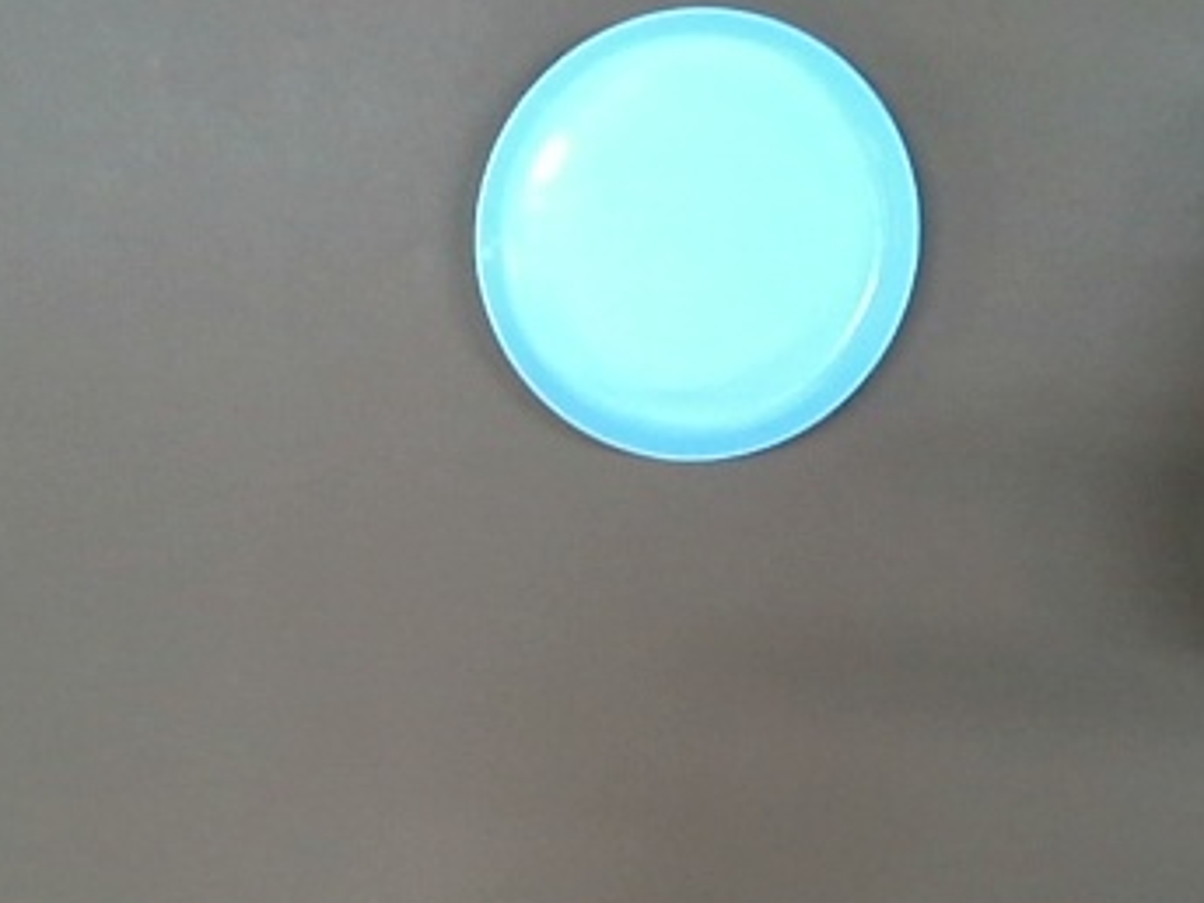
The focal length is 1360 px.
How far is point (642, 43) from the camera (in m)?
0.56
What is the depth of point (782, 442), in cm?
60.6
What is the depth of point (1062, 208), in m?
0.57
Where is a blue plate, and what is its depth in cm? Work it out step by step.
Position in the image: (698, 211)
Endpoints: (698, 8), (698, 460)
Apparent span = 460 − 8 = 452 px
Actual span ≈ 18.6 cm
Depth = focal length × actual span / apparent span = 1360 × 18.6 / 452 = 56.0 cm
